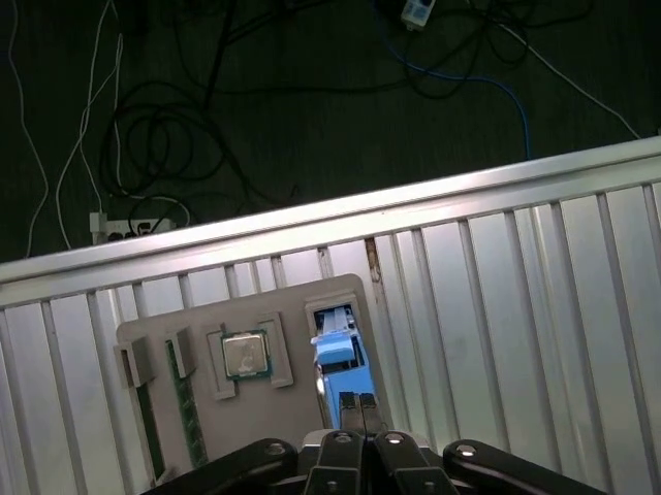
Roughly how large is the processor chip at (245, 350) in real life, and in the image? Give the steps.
Physical size ~ 3.7 cm
Endpoints: (243, 332), (249, 378)
Apparent size = sqrt((249 - 243)**2 + (378 - 332)**2) = 46 px
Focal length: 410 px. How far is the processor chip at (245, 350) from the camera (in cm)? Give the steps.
Depth = focal length * physical size / apparent size = 410 * 3.7 / 46 = 33.0 cm
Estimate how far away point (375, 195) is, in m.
0.344
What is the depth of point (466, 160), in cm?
118.3
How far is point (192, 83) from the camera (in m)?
1.188
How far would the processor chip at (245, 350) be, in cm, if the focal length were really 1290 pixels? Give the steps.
Depth = focal length * physical size / apparent size = 1290 * 3.7 / 46 = 103.8 cm
